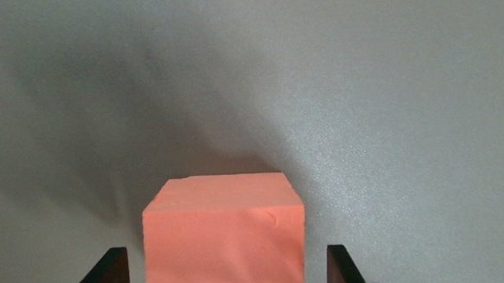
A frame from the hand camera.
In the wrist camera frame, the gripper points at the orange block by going up.
